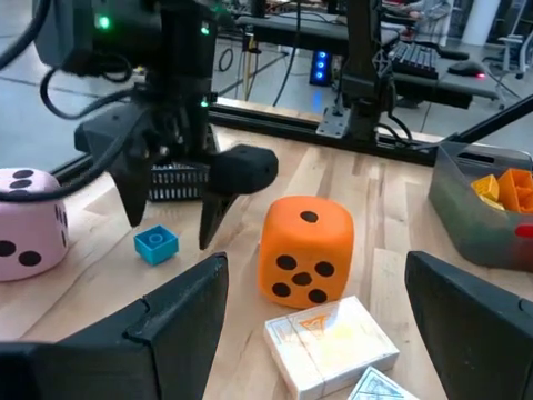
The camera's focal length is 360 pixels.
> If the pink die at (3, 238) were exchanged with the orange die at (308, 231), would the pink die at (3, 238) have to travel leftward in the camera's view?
no
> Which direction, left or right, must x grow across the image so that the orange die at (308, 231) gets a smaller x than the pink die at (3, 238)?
left
